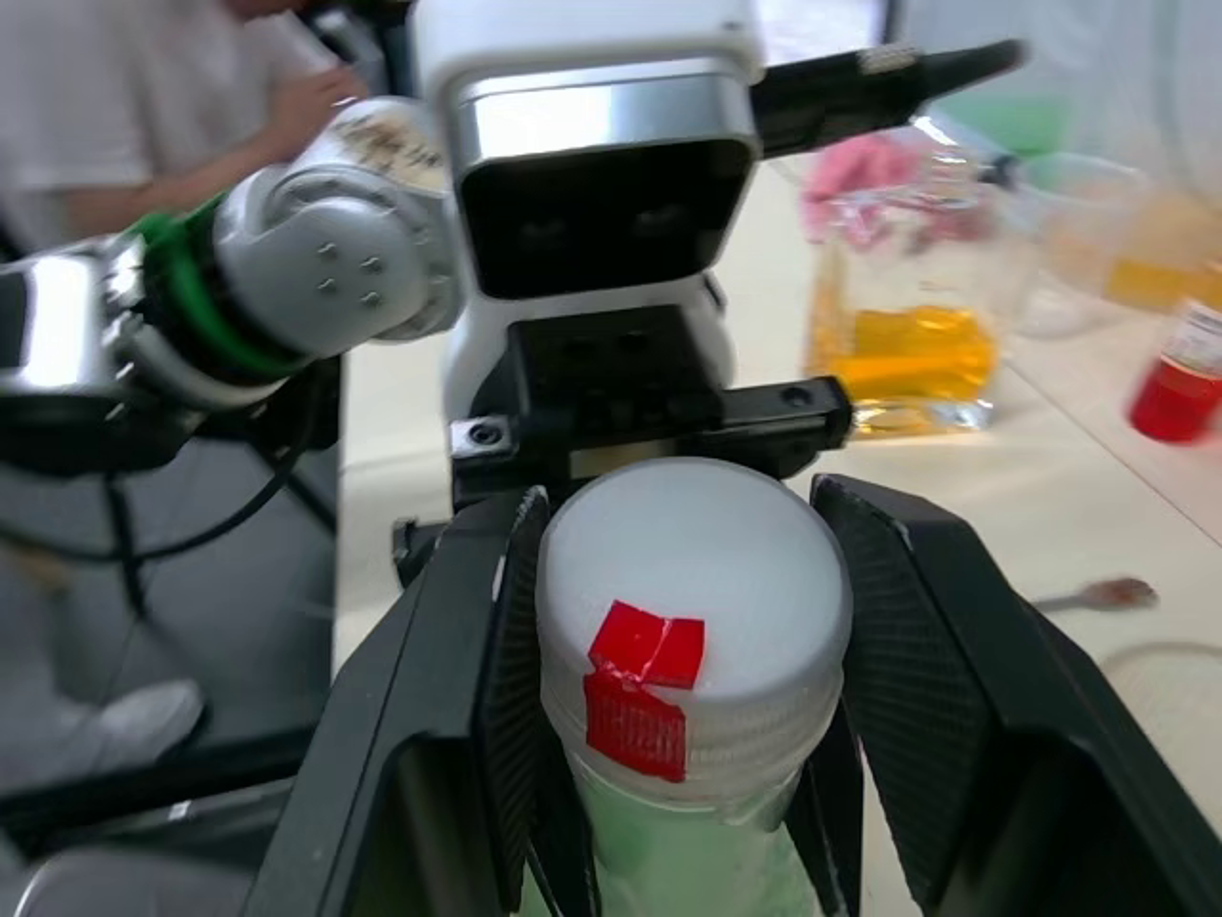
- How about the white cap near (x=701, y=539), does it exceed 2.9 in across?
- no
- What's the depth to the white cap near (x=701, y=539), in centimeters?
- approximately 8.8 cm
